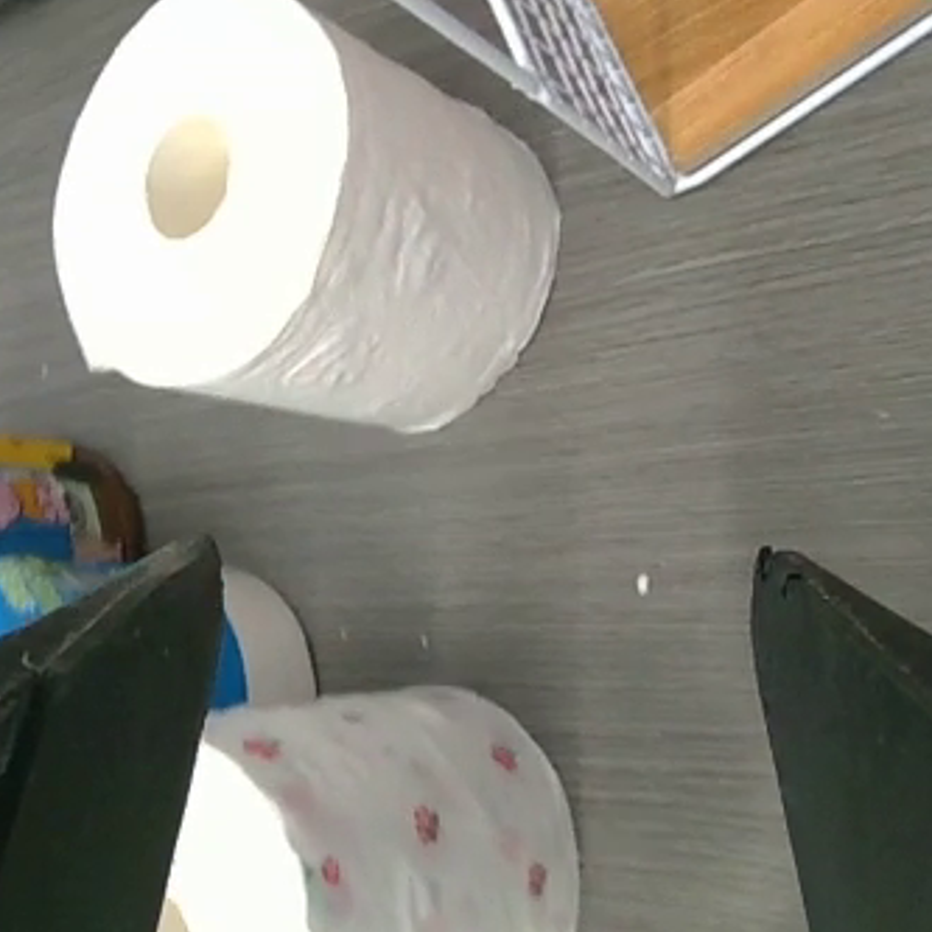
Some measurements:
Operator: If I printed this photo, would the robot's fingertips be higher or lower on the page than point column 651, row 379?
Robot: Lower.
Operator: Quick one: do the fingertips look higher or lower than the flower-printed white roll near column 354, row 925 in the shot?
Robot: Higher.
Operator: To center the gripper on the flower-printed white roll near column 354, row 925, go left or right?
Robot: Left.
